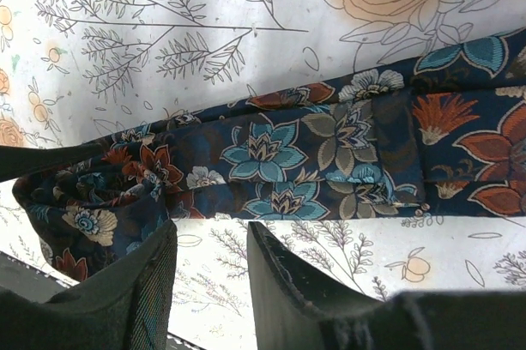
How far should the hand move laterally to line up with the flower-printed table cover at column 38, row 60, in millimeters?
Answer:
Left by 107 mm.
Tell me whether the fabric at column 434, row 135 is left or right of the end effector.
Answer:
Right.
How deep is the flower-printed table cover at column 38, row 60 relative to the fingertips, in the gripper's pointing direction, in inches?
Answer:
4.7 in.
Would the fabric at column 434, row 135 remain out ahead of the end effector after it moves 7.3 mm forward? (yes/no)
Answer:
Yes.
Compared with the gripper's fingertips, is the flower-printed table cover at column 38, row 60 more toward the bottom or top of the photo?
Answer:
Top.
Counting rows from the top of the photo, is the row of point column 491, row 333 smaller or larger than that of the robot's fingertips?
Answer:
Larger.
